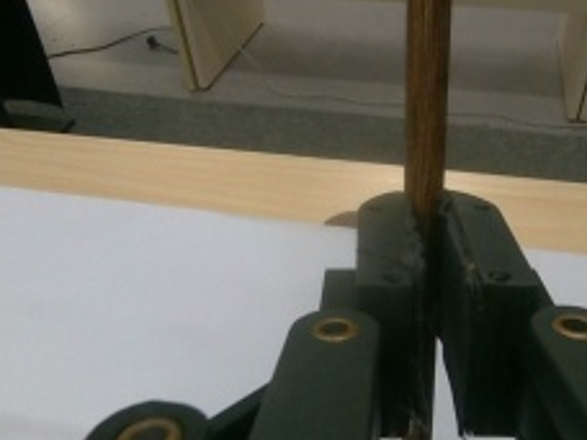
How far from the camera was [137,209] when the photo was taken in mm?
413

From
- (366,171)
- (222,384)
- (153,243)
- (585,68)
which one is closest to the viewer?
(222,384)

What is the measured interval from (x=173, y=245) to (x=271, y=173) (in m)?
0.112

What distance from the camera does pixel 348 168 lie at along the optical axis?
1.484ft

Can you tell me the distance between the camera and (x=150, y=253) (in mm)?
378

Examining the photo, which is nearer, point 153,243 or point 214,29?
point 153,243

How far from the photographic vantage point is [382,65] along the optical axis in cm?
193.4

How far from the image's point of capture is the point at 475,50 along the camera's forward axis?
1.960m

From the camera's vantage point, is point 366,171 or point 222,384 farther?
point 366,171

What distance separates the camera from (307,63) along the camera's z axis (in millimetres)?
1990

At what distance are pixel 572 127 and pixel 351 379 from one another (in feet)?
5.628

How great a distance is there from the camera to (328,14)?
2283mm

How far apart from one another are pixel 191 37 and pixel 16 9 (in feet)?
1.690

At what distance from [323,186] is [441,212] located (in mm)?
344

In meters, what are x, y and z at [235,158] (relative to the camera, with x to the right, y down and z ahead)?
(-0.046, -0.052, 0.480)

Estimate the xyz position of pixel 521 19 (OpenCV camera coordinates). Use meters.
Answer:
(0.908, -0.803, 2.106)

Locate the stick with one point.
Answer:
(426, 47)

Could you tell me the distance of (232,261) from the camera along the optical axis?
0.364 metres
